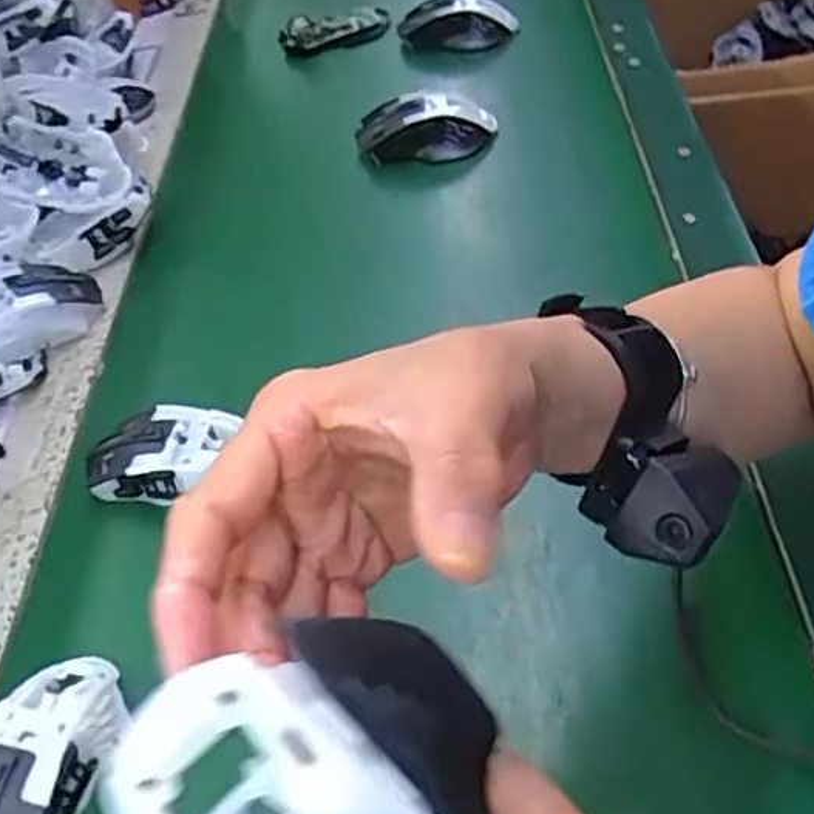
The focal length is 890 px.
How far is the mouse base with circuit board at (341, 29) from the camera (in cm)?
91.6
